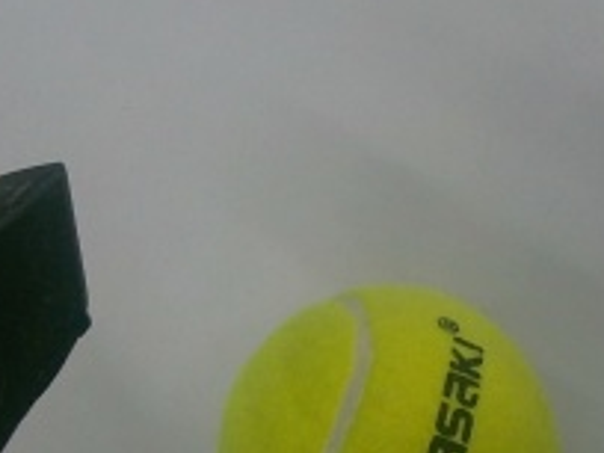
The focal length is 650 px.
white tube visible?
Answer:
no
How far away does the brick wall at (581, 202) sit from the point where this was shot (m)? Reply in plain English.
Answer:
I can't answer that: there isn't a brick wall in the photo.
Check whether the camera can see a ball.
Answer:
yes
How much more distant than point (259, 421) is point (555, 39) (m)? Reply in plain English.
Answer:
The depth of point (555, 39) exceeds that of point (259, 421) by 0.082 m.
